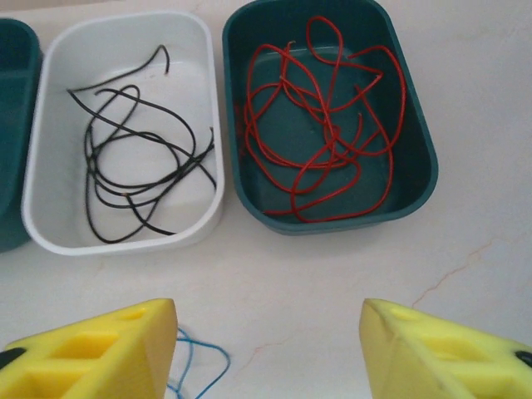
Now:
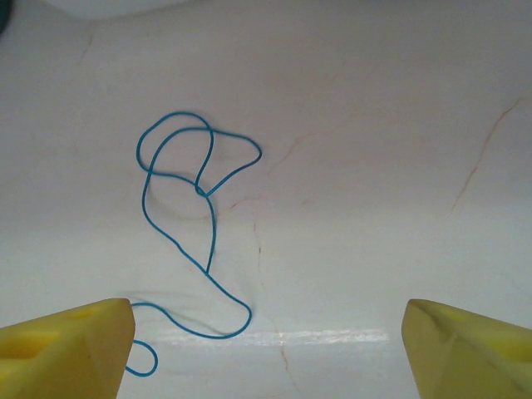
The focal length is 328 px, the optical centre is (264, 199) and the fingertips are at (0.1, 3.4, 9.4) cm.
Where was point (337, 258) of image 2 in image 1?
out of view
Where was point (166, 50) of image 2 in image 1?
[160, 277]
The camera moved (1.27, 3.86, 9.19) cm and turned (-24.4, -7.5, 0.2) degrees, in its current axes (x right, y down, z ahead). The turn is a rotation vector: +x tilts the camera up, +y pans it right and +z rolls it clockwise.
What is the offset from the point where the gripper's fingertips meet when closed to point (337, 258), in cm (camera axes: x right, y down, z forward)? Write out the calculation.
Same point in image 1: out of view, so can't triangulate
Depth by eye ≈ 20.9 cm
Right of the camera = (x − centre x) × depth ÷ focal length = (337 − 264) × 20.9 ÷ 328 = 4.7 cm
Down from the camera = (y − centre y) × depth ÷ focal length = (258 − 199) × 20.9 ÷ 328 = 3.8 cm
Offset = (right, down, depth) − fingertips = (4.7, 3.8, 20.9) − (0.1, 3.4, 9.4) = (4.6, 0.4, 11.5) cm
Between the fingers? no
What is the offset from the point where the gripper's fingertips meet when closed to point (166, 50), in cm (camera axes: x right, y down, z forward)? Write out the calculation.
Same point in image 1: (160, 277)
Lens distortion: small
With the camera's turn undone = (160, 277) rotated by (24.4, 7.5, -0.2) degrees = (207, 135)
Shift in y = 135 − 50 = 85 px
Pixels from centre = 135 − 199 = -64 px
Depth = (focal length × move down − pixels from centre × move ahead) ÷ shift = (328 × 3.86 − (-64) × 9.19) ÷ 85 = (1266.08 − (-588.16)) ÷ 85 = 1854.24 ÷ 85 = 21.8 cm
Right of the camera ≈ -6.6 cm
Down from the camera ≈ -10.1 cm
Offset = (right, down, depth) − fingertips = (-6.6, -10.1, 21.8) − (0.1, 3.4, 9.4) = (-6.7, -13.5, 12.4) cm
Between the fingers? no
